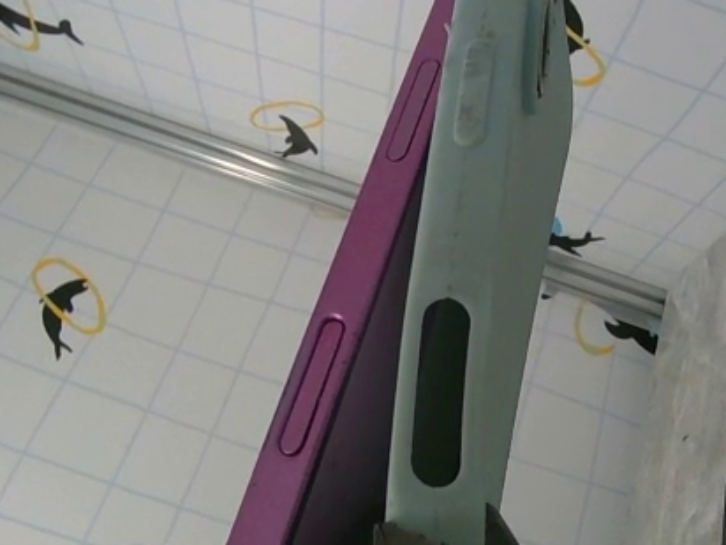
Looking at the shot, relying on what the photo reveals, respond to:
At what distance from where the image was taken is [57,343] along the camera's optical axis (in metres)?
0.805

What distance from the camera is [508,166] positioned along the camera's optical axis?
3.65 inches

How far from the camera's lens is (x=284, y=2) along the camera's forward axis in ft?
2.117

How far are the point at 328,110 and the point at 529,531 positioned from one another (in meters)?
0.514

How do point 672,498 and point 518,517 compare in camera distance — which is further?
point 518,517

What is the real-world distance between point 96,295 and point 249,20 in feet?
1.204

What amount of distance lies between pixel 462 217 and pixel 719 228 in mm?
708

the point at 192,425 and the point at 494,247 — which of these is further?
the point at 192,425

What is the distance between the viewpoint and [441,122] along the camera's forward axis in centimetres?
9.6

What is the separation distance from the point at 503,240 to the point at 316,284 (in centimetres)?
76.4

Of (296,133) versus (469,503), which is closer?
(469,503)

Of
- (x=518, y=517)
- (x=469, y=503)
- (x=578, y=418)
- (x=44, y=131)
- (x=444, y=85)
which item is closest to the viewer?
(x=469, y=503)

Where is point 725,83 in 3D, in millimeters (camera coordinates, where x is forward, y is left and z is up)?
(540, -294, 154)

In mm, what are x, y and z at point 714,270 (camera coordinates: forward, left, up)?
(668, -355, 2)

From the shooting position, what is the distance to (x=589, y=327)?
847 mm

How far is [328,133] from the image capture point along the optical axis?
0.800 m

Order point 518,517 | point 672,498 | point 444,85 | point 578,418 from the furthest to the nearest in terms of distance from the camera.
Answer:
point 578,418 > point 518,517 > point 672,498 > point 444,85

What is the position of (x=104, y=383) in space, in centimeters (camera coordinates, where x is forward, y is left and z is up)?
(78.9, 28.6, -12.4)

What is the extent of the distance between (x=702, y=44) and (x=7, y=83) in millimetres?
810

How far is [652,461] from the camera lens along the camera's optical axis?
0.663 m

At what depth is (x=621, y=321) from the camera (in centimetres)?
85.2

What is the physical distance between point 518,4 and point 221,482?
72.5cm

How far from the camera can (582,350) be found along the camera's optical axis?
834mm
